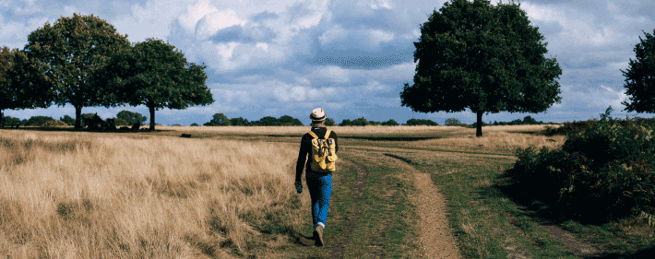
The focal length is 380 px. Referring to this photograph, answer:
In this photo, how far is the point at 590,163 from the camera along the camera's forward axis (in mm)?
9727

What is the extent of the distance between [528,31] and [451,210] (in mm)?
35654

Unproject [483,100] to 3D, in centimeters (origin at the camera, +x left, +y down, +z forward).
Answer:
(-1378, -252, 3369)

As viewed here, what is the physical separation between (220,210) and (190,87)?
4122cm

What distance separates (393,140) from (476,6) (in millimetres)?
15105

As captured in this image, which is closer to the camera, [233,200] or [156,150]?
[233,200]

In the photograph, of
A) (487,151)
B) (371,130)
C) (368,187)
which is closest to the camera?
(368,187)

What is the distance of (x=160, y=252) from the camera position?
209 inches

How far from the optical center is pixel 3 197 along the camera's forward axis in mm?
8195

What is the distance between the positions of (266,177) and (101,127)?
4532 centimetres

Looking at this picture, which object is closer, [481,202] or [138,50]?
[481,202]

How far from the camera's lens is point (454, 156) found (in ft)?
69.4

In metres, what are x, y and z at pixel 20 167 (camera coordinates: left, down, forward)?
(9.43, 1.16, 11.76)

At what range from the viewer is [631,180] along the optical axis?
8719 millimetres

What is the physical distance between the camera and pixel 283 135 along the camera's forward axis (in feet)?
151

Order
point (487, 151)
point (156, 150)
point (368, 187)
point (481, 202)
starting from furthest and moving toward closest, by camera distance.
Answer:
point (487, 151) > point (156, 150) > point (368, 187) > point (481, 202)

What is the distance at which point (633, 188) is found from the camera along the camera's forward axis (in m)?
8.58

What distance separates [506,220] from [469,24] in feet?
103

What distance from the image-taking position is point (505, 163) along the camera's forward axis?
17.6 m

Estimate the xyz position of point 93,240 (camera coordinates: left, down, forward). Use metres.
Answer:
(3.53, 1.67, 5.77)

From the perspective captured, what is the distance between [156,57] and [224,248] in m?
44.3

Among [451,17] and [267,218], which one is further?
[451,17]

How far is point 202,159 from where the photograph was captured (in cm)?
1556
